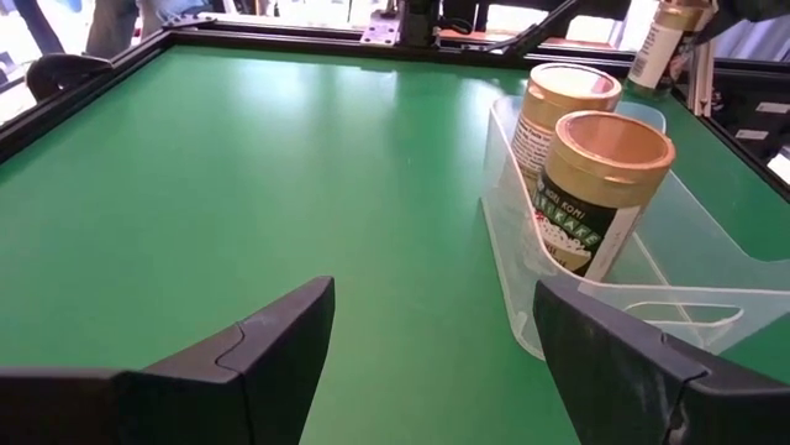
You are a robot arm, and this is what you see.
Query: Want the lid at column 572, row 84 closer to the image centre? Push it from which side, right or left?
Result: right
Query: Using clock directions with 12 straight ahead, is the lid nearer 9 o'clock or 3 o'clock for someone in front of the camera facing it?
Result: 9 o'clock
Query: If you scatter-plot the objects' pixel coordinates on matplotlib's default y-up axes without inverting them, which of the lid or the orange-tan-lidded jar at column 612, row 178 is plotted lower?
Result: the lid
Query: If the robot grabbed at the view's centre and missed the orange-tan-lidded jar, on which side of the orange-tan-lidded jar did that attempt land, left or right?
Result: left
